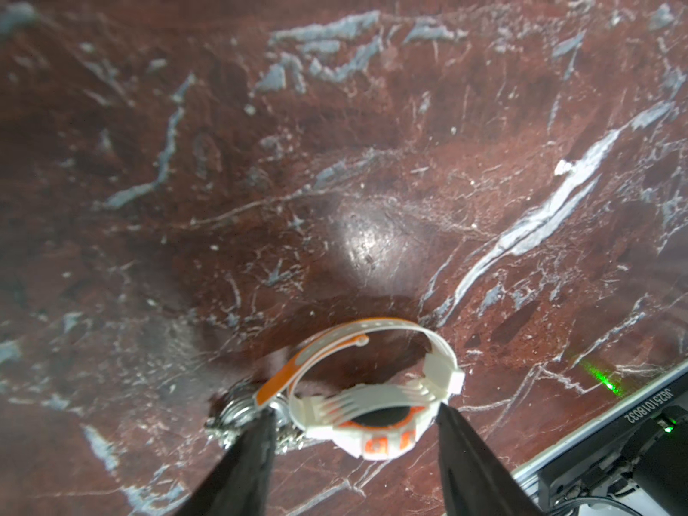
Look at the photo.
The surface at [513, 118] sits 10 centimeters from the camera.
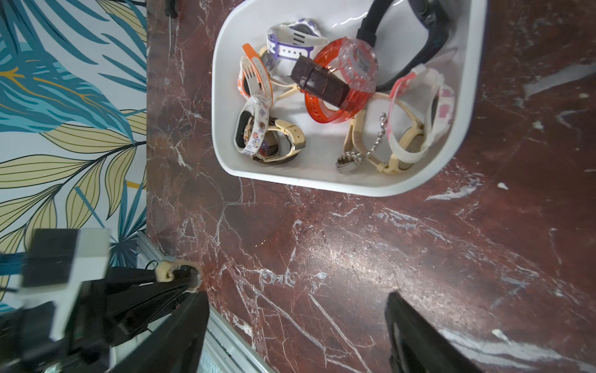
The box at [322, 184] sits 16 centimeters from the camera.
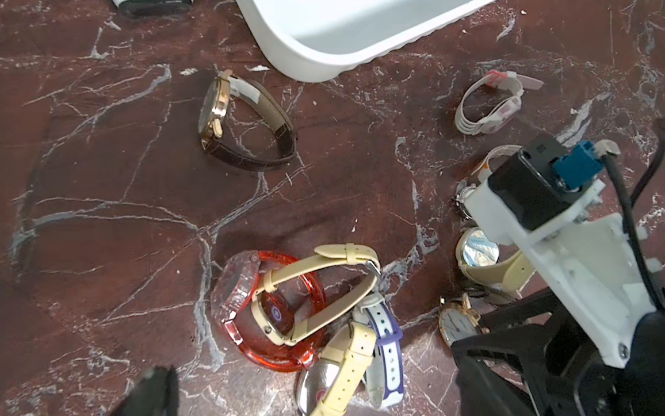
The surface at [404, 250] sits 30 centimeters from the camera.
